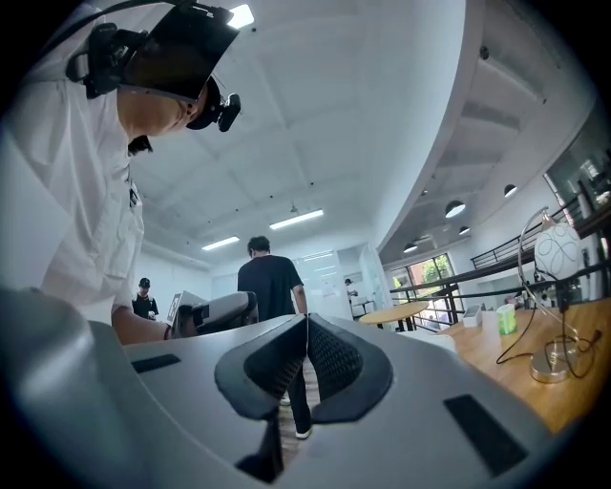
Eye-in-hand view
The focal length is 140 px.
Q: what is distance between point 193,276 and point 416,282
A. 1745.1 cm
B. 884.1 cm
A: B.
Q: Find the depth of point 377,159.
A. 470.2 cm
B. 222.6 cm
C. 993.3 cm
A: B.
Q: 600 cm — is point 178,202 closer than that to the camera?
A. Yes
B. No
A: A.
